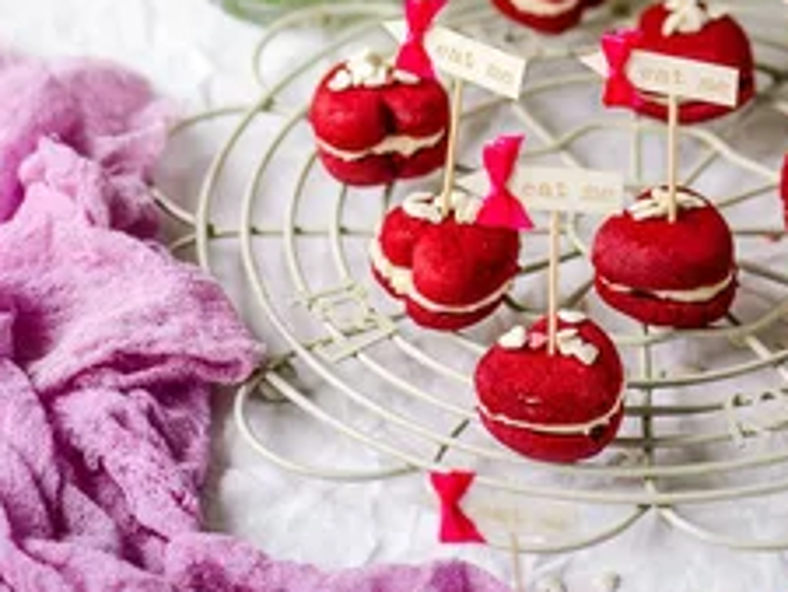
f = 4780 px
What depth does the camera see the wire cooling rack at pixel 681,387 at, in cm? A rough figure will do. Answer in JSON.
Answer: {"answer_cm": 132}
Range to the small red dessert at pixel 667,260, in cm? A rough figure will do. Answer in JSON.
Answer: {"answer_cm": 130}
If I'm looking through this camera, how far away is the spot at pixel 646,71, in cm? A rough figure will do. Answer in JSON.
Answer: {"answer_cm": 134}
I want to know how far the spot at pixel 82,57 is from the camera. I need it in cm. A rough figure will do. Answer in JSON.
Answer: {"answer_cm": 143}
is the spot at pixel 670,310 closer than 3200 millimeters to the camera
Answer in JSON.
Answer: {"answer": true}
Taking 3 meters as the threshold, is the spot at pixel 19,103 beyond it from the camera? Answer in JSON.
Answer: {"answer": false}
